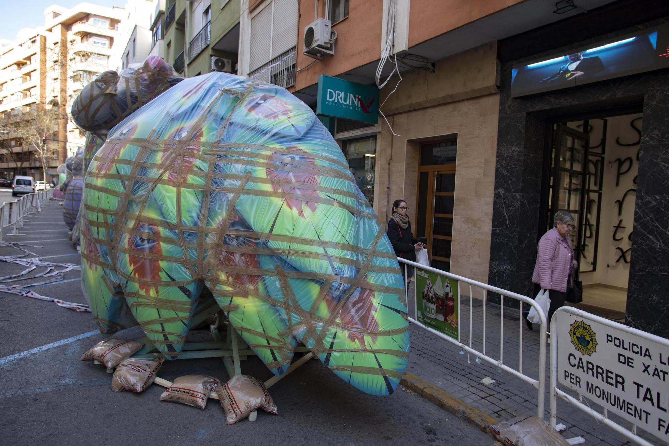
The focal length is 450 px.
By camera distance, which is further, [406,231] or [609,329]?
[406,231]

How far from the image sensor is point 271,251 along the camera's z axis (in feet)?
10.0

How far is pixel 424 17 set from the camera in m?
6.89

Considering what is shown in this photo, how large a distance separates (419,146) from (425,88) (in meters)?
1.24

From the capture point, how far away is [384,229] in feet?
11.2

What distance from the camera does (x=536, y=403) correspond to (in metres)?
3.84

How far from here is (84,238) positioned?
165 inches

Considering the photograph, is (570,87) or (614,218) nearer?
(570,87)

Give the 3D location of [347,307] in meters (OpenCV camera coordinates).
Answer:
(0.09, 0.55, 2.93)

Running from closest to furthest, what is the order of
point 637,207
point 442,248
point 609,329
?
point 609,329
point 637,207
point 442,248

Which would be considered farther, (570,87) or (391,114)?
(391,114)

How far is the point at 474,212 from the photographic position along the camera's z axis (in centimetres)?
733

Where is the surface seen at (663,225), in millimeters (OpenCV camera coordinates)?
(3685, 22, 4992)

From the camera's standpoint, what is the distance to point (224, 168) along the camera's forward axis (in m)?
3.32

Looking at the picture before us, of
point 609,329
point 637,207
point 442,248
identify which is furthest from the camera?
point 442,248

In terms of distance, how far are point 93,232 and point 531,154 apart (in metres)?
5.93

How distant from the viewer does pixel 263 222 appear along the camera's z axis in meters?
3.11

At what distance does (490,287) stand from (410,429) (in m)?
1.46

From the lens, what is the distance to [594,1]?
17.3ft

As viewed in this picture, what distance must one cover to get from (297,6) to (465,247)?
7.76 m

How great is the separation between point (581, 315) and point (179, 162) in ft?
10.2

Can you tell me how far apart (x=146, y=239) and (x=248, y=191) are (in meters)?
0.94

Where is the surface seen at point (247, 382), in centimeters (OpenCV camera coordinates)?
(-68, 123, 345)
